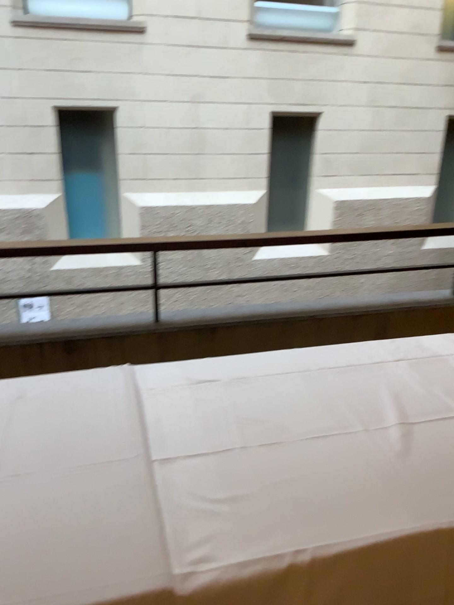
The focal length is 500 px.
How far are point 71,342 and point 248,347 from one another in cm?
90

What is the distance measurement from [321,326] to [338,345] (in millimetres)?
991

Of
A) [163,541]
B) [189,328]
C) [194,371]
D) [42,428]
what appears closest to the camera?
[163,541]

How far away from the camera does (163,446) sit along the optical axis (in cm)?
125

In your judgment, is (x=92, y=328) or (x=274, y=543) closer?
(x=274, y=543)

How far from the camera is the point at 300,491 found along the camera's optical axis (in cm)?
111

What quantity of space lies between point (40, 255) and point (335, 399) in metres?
1.59

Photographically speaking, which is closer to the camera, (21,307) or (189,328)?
(21,307)

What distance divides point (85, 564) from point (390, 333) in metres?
2.18

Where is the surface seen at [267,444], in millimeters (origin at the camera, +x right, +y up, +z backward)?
(104, -374, -1267)

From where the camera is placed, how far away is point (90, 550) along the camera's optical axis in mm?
956

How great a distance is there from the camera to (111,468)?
1.17m

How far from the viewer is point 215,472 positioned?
117 centimetres

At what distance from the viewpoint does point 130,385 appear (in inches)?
59.4

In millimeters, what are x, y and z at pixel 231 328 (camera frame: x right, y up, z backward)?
(31, -177, -2721)

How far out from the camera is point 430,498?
43.4 inches

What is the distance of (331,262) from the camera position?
9.20ft

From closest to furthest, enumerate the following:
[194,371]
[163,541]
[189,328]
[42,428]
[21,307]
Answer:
[163,541] < [42,428] < [194,371] < [21,307] < [189,328]

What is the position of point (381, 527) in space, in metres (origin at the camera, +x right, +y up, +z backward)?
(0.31, -0.47, -1.02)

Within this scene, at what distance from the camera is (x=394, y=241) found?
2832 mm

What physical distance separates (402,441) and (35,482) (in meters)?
0.89

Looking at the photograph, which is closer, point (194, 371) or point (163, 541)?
point (163, 541)

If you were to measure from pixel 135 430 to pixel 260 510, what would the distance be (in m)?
0.40
